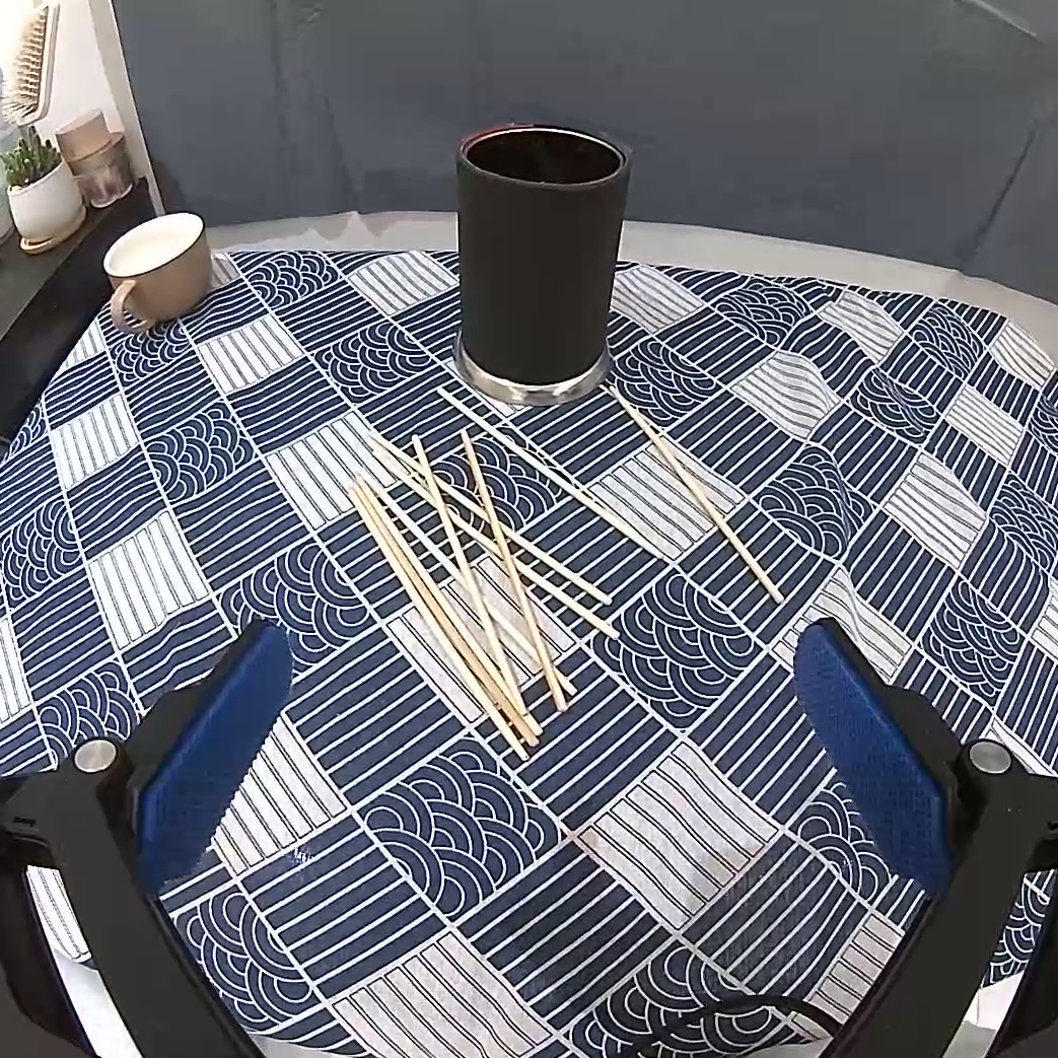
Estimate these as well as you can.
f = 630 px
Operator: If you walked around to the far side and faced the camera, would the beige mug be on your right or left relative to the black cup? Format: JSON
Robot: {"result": "right"}
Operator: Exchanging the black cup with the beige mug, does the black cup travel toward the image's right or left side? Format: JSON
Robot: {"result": "left"}
